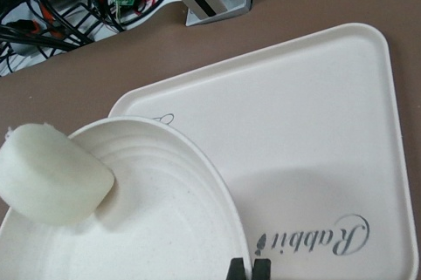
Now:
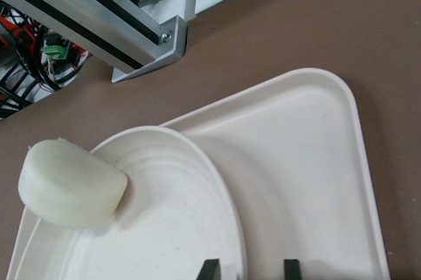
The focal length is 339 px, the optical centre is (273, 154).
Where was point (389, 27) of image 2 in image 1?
[412, 2]
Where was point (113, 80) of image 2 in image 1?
[187, 24]
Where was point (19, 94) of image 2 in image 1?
[82, 31]
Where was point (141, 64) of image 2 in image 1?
[214, 13]
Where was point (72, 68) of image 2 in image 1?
[136, 14]
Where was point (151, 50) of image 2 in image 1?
[225, 2]
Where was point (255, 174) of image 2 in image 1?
[311, 93]
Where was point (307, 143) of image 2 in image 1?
[349, 73]
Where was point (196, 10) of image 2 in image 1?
out of view
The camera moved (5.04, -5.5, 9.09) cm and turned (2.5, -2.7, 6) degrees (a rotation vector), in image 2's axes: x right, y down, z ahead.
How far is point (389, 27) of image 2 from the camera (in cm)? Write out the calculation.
Match in image 1: (412, 2)
Lens distortion: small
With the camera's turn undone = (412, 2) rotated by (-2.5, 2.7, -6) degrees = (412, 2)
Disparity in y = 2 - 27 = -25 px
Pixels from centre = 2 - 154 = -152 px
Depth = (focal length * move down - pixels from centre * move ahead) / disparity = (339 * (-5.5) - (-152) * 9.09) / (-25) = (-1864.5 - (-1381.68)) / (-25) = -482.82 / (-25) = 19.3 cm
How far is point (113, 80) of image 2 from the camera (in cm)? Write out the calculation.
Match in image 1: (187, 24)
Lens distortion: small
With the camera's turn undone = (187, 24) rotated by (-2.5, 2.7, -6) degrees = (193, 51)
Disparity in x = 193 - 113 = 80 px
Pixels from centre = 193 - 273 = -80 px
Depth = (focal length * move right - pixels from centre * move ahead) / disparity = (339 * 5.04 - (-80) * 9.09) / 80 = (1708.56 - (-727.2)) / 80 = 2435.76 / 80 = 30.4 cm
